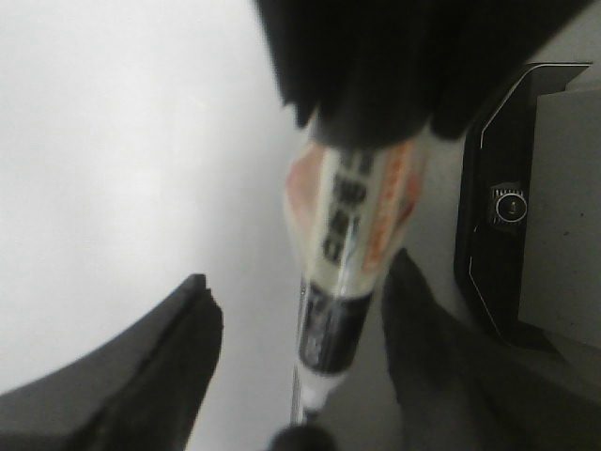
Of the spot at pixel <575, 297> and the spot at pixel <359, 164>, the one in front from the camera's view is the spot at pixel <359, 164>.
Of the spot at pixel <537, 25> and the spot at pixel <287, 48>, the one in front from the camera's view is the spot at pixel <537, 25>.
Of the spot at pixel <345, 310> and the spot at pixel <434, 207>, the one in front from the camera's view is the spot at pixel <345, 310>.
Between the spot at pixel <287, 48> and the spot at pixel <537, 25>, the distance is 4 cm.
Seen from the camera, the spot at pixel <216, 383> lies at a depth of 31 cm.
The spot at pixel <359, 164> and the spot at pixel <345, 310> sit about 4 cm from each other.
